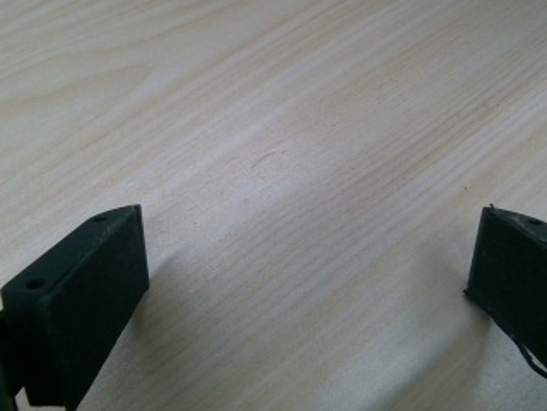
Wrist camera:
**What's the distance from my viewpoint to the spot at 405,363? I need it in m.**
0.091

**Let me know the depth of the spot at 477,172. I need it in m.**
0.116

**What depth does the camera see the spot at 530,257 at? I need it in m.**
0.072

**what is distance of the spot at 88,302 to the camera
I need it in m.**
0.066

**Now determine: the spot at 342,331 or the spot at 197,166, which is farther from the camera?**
spot at 197,166

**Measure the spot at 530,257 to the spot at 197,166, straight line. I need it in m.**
0.090

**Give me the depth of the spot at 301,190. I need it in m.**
0.113

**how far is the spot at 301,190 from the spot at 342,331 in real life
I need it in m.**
0.042

